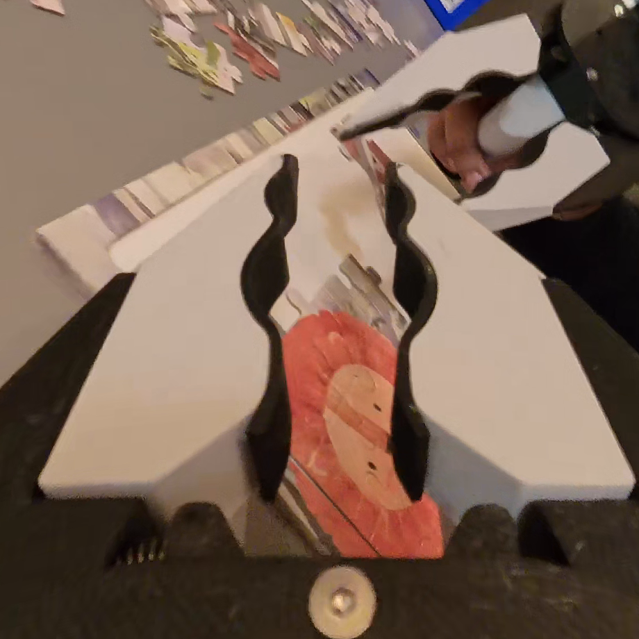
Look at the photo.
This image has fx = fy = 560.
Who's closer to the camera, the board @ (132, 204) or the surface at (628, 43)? board @ (132, 204)
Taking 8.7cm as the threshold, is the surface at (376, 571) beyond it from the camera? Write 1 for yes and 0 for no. 0
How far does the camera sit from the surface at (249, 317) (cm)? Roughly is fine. 9
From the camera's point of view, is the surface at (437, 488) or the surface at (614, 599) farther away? surface at (437, 488)
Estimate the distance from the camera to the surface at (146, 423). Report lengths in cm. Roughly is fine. 8
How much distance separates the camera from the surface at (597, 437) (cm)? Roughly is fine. 7
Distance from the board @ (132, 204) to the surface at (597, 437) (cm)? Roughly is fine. 16
